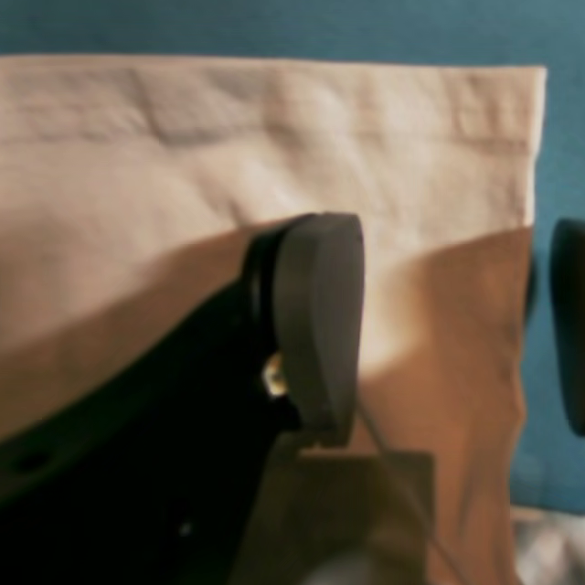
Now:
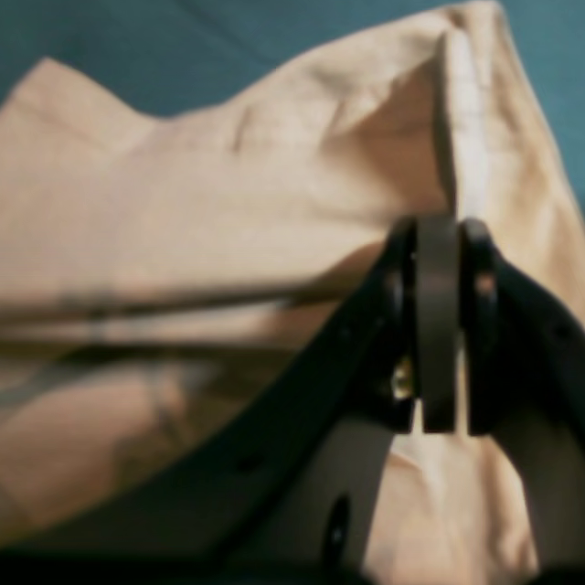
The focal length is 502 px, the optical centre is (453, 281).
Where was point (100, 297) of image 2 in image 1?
out of view
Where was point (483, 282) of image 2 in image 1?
on the gripper
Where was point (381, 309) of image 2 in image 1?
on the gripper
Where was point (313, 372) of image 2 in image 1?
on the gripper
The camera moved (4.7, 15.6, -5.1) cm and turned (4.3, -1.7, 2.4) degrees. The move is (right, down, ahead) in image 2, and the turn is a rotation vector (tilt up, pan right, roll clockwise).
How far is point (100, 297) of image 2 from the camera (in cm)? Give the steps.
Match in image 1: out of view, so can't triangulate
Estimated depth: about 14.4 cm
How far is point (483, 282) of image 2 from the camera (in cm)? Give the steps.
Match in image 1: it moves with the camera, so can't triangulate
Estimated depth: about 9.5 cm
